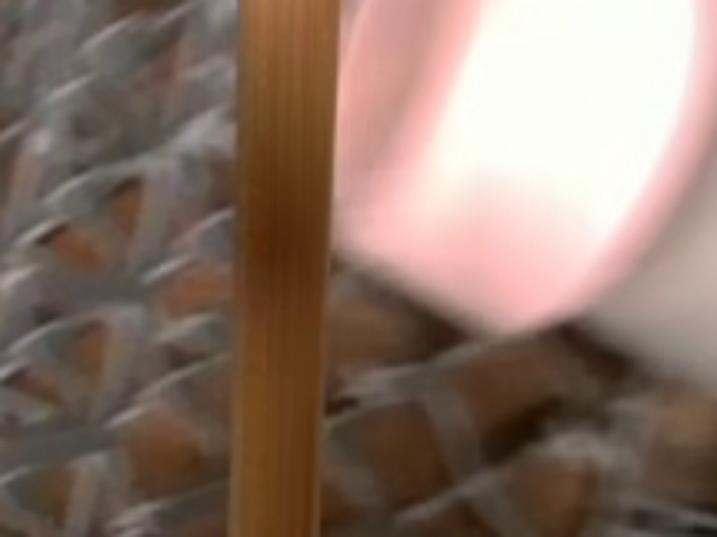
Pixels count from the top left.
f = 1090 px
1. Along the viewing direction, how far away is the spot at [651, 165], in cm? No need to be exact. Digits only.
23
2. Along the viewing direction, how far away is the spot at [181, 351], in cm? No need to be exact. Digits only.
37
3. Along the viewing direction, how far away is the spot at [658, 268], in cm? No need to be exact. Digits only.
23
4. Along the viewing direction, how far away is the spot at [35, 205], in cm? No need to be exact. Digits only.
38
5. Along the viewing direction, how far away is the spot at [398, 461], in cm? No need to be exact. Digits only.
35
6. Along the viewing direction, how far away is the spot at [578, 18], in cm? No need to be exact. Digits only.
23
